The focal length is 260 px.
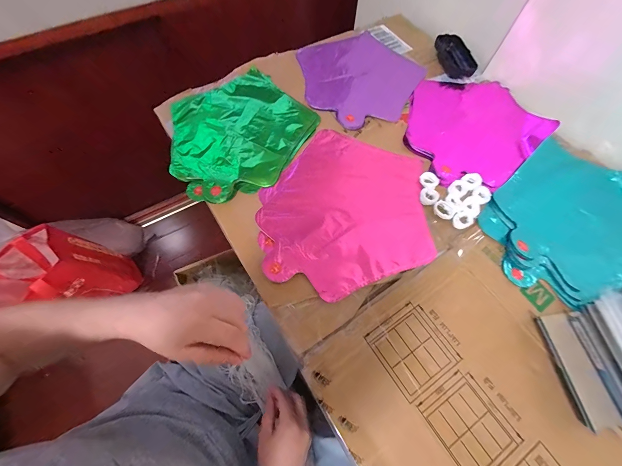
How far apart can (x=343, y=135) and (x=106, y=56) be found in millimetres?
758

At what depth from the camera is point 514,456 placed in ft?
0.89

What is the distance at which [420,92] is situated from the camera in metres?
0.49

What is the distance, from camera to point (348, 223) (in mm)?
372

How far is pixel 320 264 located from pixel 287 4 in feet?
3.14

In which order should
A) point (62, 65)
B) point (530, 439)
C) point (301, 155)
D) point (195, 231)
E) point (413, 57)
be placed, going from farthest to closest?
point (195, 231) → point (62, 65) → point (413, 57) → point (301, 155) → point (530, 439)

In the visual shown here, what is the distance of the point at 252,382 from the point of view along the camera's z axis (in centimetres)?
42.7

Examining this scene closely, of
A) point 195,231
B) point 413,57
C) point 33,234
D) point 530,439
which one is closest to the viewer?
point 530,439

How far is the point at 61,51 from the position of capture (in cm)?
65.9

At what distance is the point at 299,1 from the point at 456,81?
674mm

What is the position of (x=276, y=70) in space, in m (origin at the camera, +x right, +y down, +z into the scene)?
(-0.067, -0.316, 0.512)

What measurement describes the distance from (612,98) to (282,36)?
3.036ft

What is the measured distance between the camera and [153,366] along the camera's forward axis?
48.8 cm

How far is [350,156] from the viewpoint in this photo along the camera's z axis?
16.73 inches

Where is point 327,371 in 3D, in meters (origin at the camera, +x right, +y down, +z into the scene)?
(0.020, 0.159, 0.303)

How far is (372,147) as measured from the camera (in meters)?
0.43

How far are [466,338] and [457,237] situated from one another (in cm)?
13.2

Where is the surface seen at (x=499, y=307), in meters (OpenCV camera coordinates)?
(0.234, 0.092, 0.327)

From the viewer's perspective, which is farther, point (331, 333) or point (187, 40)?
point (187, 40)

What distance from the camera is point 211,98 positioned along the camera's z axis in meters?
0.47

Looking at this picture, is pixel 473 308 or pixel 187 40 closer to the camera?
pixel 473 308

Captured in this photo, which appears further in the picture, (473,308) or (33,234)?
(33,234)

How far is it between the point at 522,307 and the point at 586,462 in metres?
0.15
